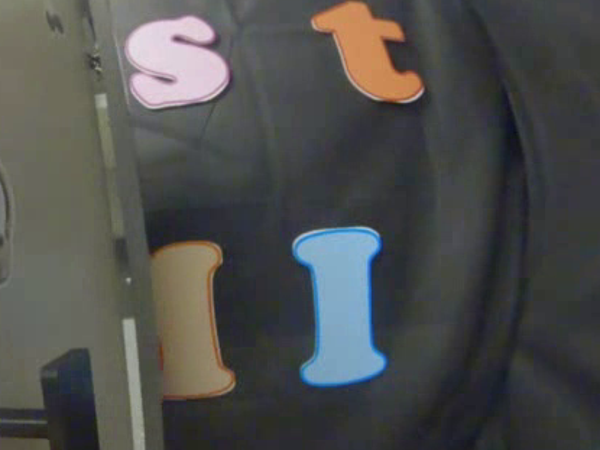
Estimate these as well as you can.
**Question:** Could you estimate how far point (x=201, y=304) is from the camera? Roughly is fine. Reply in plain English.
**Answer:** Point (x=201, y=304) lies at roughly 32 inches from the camera.

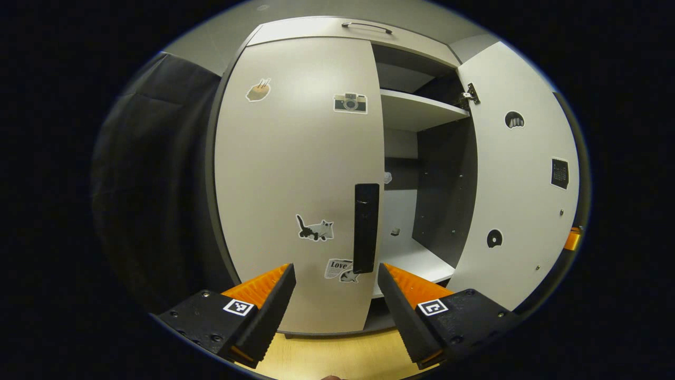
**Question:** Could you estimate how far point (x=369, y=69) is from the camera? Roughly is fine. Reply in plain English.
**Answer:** Point (x=369, y=69) lies at roughly 8 inches from the camera.

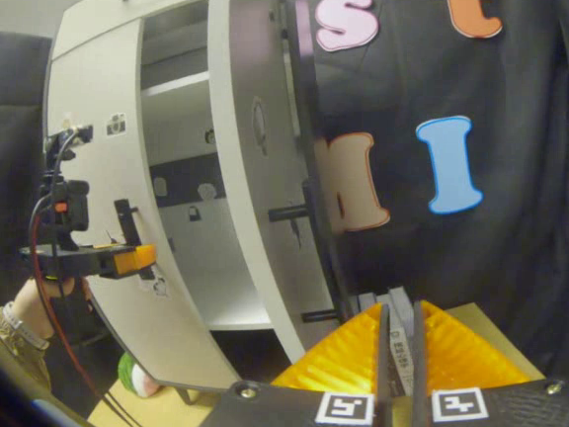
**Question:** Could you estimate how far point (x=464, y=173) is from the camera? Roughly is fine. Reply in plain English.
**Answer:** Point (x=464, y=173) lies at roughly 31 inches from the camera.

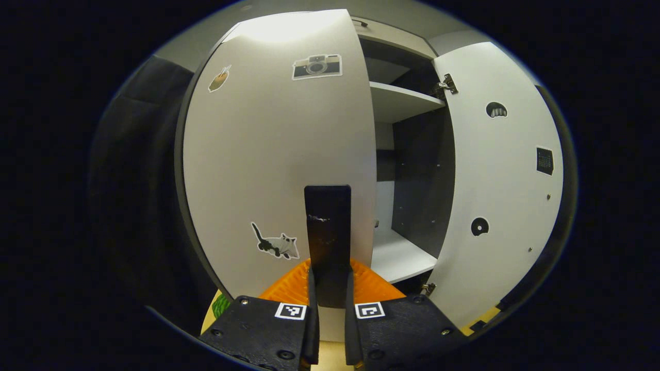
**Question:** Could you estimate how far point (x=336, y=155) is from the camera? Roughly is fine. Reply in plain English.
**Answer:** Point (x=336, y=155) lies at roughly 6 inches from the camera.

